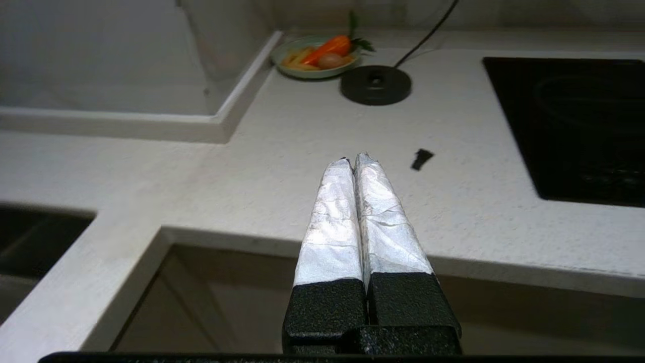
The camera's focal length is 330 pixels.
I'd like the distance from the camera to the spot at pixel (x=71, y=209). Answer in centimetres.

46.2

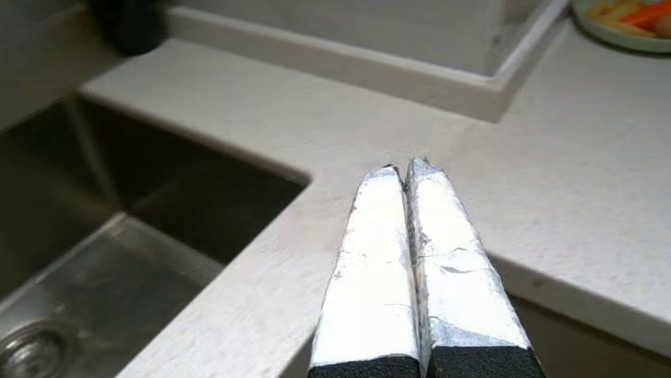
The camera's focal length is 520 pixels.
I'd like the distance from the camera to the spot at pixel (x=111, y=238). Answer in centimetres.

72.8

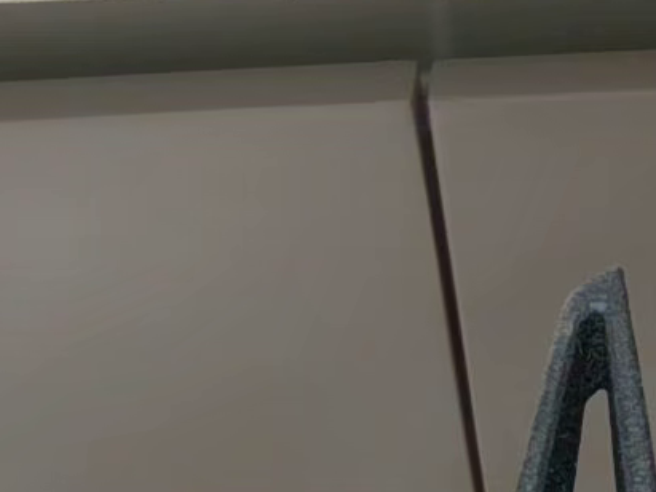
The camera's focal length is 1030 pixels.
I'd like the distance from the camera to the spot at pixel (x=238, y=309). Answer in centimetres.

24.7

